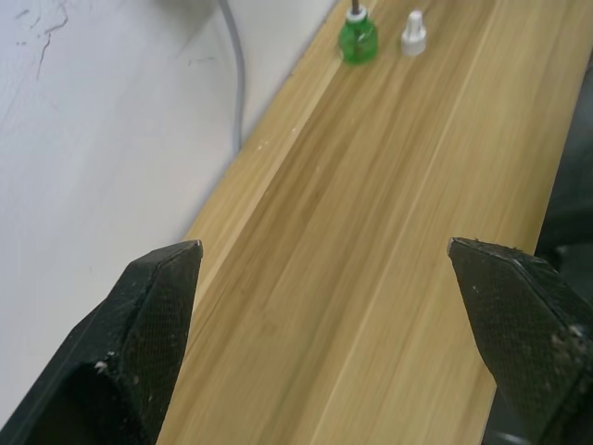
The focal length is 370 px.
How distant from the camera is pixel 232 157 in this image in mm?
455

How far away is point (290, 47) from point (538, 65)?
28.5cm

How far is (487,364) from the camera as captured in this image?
0.276 feet

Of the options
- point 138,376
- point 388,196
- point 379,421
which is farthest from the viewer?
point 388,196

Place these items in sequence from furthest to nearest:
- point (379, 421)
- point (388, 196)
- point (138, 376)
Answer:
point (388, 196) > point (379, 421) > point (138, 376)

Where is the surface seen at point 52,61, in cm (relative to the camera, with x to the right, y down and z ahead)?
(-16.4, -10.7, 24.7)

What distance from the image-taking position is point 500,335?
0.078 meters

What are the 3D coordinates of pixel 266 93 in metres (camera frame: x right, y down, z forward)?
(-0.036, -0.162, 0.469)

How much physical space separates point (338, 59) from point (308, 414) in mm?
380

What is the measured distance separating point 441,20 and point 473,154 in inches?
7.38

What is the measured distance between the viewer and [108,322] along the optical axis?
0.063 metres

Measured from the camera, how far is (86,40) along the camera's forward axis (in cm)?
26.2

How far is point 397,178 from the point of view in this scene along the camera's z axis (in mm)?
347

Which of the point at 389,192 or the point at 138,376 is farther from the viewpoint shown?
the point at 389,192

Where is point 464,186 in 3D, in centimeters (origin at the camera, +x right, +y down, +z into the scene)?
(15.2, -2.9, 32.5)

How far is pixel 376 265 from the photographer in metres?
0.316

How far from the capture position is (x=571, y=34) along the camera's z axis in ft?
1.192

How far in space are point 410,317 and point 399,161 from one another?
0.487 ft

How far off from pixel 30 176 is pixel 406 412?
0.318 metres

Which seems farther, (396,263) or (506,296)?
(396,263)

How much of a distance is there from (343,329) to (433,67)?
0.958 feet

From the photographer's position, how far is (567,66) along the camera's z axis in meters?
0.349

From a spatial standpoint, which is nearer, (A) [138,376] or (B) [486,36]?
(A) [138,376]
